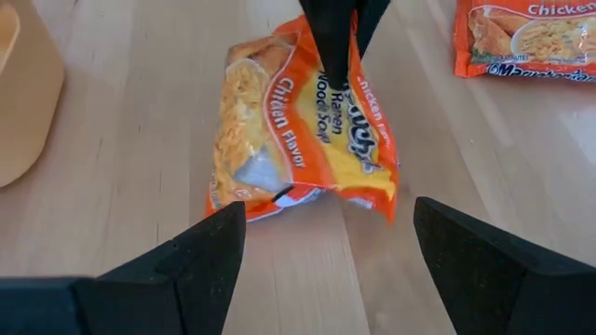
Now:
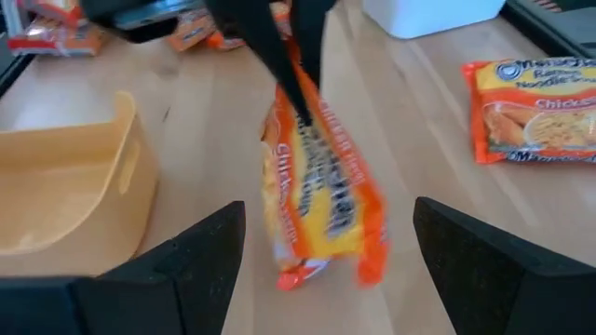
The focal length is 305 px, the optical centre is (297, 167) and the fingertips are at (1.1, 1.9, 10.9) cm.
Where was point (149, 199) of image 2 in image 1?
[52, 98]
